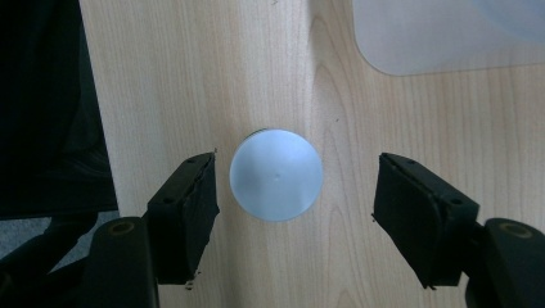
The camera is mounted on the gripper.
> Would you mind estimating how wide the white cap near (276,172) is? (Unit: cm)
3.9 centimeters
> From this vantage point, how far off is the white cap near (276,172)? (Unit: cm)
11.9 centimeters
